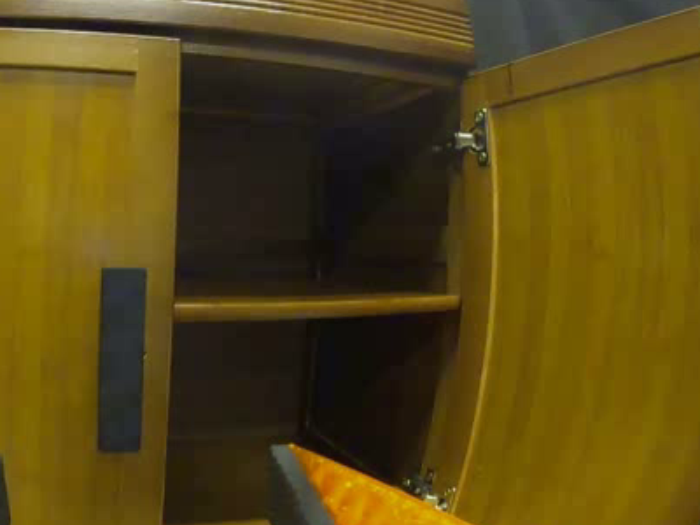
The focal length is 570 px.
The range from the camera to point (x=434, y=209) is 572 mm.
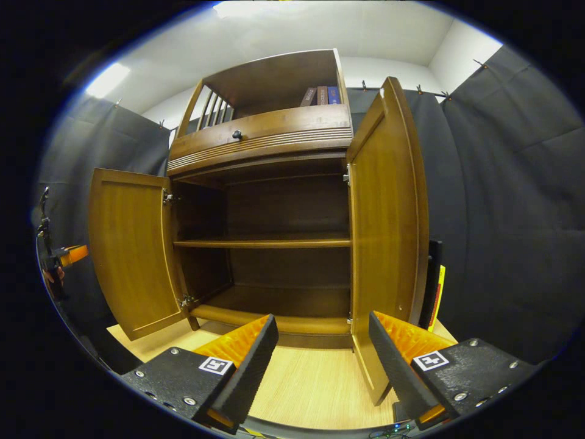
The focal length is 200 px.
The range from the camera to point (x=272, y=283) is 870 mm.
